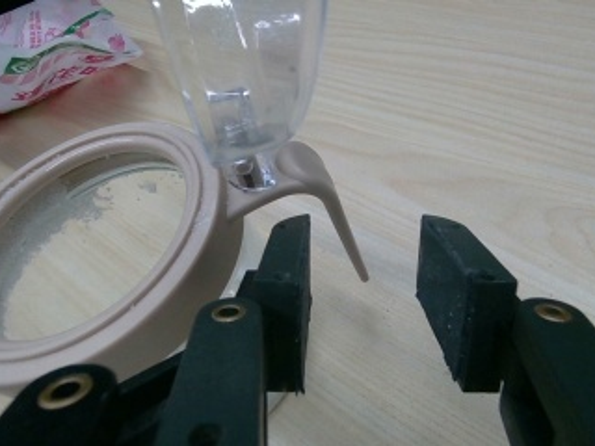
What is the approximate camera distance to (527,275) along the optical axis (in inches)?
6.35

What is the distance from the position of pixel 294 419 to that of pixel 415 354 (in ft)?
0.173

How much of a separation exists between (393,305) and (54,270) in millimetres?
186

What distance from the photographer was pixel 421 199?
0.649 feet

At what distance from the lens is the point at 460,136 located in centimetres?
21.6

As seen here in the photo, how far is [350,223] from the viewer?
200 mm

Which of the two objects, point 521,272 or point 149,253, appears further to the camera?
point 149,253

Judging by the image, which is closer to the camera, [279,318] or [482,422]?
[279,318]

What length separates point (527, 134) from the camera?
204mm

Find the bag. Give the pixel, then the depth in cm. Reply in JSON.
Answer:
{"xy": [30, 51], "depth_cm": 31.4}

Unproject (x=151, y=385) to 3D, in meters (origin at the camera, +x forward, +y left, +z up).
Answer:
(0.066, 0.023, -0.026)

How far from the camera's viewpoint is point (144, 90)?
32.7 centimetres

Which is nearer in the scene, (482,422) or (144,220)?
(482,422)

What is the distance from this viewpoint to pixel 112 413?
2.33 inches

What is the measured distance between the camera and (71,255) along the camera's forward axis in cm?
23.7

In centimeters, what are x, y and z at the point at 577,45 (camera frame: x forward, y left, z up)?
(23.5, -17.3, 11.0)

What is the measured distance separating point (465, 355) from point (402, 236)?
0.115 meters

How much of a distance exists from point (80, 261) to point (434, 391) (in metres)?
0.195
